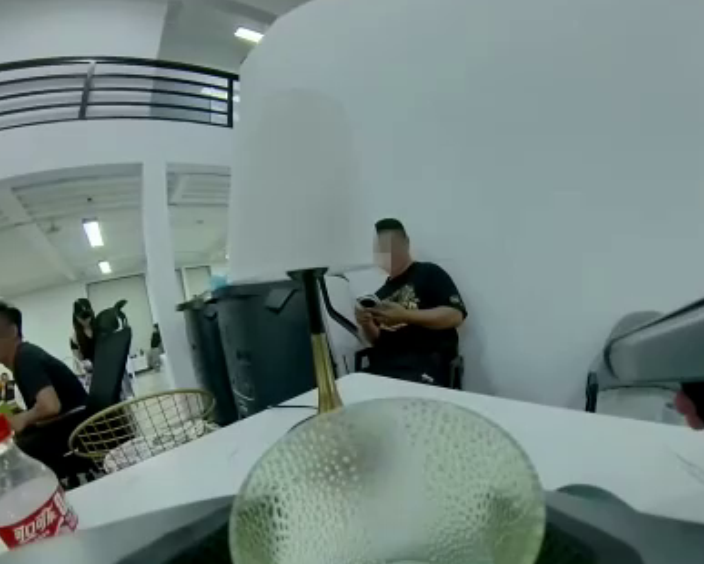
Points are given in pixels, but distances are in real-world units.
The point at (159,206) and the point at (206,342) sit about 1438 millimeters from each other.
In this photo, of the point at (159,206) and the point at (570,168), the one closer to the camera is the point at (570,168).
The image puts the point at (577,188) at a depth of 898 millimeters.
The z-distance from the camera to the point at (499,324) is 1139 millimeters.
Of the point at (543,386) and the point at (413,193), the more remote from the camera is the point at (413,193).
